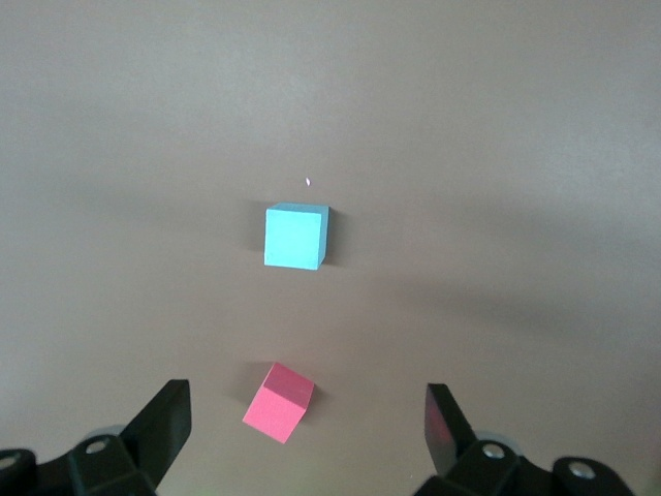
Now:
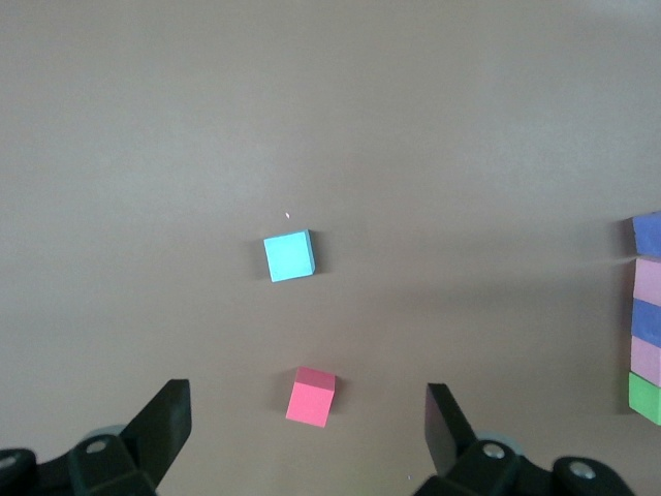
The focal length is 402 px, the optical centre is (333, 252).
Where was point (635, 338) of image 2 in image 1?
out of view
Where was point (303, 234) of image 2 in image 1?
[319, 215]
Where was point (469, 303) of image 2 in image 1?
[500, 352]
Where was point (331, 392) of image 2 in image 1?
[301, 409]
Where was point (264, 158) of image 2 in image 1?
[297, 98]
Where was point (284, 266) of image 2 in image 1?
[285, 249]
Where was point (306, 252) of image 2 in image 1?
[316, 240]
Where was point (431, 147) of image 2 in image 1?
[522, 144]
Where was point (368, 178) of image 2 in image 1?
[425, 162]
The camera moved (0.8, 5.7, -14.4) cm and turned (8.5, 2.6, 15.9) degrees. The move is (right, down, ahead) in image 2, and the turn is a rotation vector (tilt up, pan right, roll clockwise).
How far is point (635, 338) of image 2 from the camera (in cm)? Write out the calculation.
Match in image 1: out of view, so can't triangulate
Depth by eye ≈ 62.6 cm
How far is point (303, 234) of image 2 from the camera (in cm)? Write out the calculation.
Match in image 1: (319, 215)
Lens distortion: small
With the camera's turn undone = (319, 215) rotated by (-8.5, -2.6, -15.9) degrees = (300, 282)
Parallax in y = 282 − 234 = 48 px
Pixels from centre = 282 − 252 = 30 px
Depth = (focal length × move down − pixels from centre × move ahead) ÷ parallax = (402 × 5.7 − 30 × (-14.4)) ÷ 48 = (2291.4 − (-432)) ÷ 48 = 2723.4 ÷ 48 = 56.7 cm
